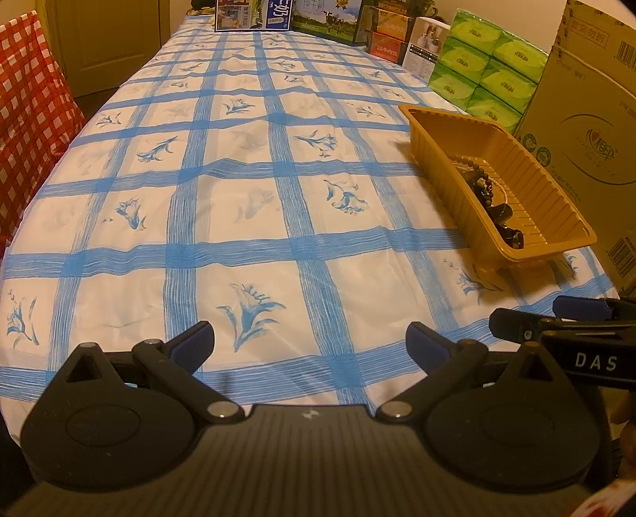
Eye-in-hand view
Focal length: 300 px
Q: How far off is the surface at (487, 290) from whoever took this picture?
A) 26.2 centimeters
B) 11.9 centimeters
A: A
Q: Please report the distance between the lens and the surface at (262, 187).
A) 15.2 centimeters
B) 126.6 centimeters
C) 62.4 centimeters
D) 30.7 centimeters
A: D
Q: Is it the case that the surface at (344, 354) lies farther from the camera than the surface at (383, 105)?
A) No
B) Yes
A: A
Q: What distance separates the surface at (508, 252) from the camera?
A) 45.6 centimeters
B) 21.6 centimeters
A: B
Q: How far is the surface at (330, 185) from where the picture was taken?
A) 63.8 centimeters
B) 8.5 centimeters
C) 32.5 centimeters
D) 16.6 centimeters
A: C
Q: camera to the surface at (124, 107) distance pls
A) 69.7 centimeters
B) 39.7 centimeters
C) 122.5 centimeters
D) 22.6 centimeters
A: B
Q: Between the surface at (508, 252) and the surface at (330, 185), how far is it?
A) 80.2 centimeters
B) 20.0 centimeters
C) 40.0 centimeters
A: B
